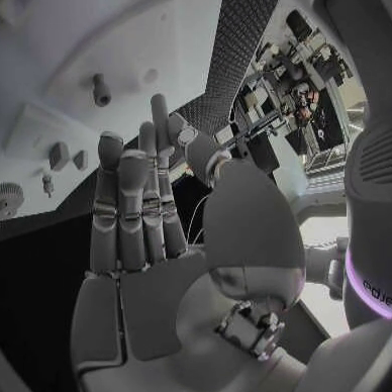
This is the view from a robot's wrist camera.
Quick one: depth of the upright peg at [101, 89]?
Close to 6.9 cm.
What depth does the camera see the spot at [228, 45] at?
About 13.0 cm from the camera.
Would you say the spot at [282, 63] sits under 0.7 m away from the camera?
Nope
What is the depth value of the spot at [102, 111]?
About 10.7 cm from the camera.
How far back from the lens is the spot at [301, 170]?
It's 292.3 cm away.
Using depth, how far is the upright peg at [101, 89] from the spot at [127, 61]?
That's roughly 2.9 cm.
